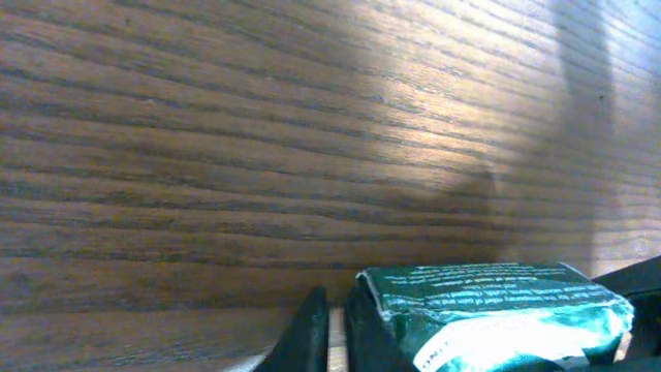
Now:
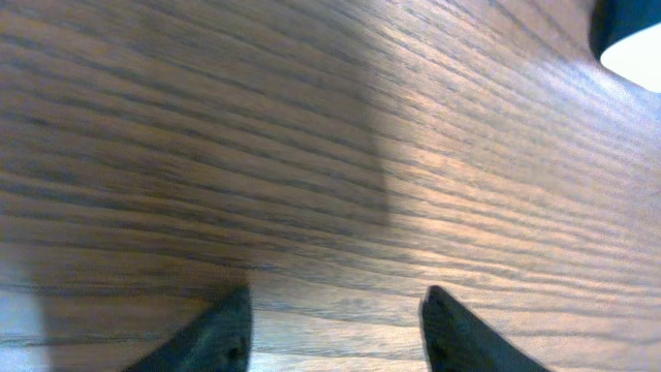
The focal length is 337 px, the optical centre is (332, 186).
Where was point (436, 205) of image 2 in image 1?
[178, 105]
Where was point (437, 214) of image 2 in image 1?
[184, 121]
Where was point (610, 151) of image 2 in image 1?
[523, 33]
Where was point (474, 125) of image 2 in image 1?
out of view
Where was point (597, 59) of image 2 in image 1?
out of view
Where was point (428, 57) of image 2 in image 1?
out of view
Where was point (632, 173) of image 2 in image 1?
[561, 67]
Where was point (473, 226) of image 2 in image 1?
[273, 142]
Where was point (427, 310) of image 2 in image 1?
on the gripper
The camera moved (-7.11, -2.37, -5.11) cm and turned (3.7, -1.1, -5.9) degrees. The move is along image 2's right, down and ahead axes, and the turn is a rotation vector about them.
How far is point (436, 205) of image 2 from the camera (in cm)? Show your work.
Same point in image 1: (178, 105)
Lens distortion: small
Corrected for the turn = (178, 105) rotated by (-3.7, 1.1, 5.9) degrees = (196, 114)
Shift in x = 196 - 436 = -240 px
Pixels from centre = 196 - 332 = -136 px
Depth = (focal length * move right - pixels from centre * move ahead) / shift = (337 * (-7.11) - (-136) * (-5.11)) / (-240) = (-2396.07 - 694.96) / (-240) = -3091.03 / (-240) = 12.9 cm
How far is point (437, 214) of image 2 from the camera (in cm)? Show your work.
Same point in image 1: (184, 121)
Lens distortion: small
Corrected for the turn = (184, 121) rotated by (-3.7, 1.1, 5.9) degrees = (199, 130)
Shift in x = 199 - 437 = -238 px
Pixels from centre = 199 - 332 = -133 px
Depth = (focal length * move right - pixels from centre * move ahead) / shift = (337 * (-7.11) - (-133) * (-5.11)) / (-238) = (-2396.07 - 679.63) / (-238) = -3075.7 / (-238) = 12.9 cm
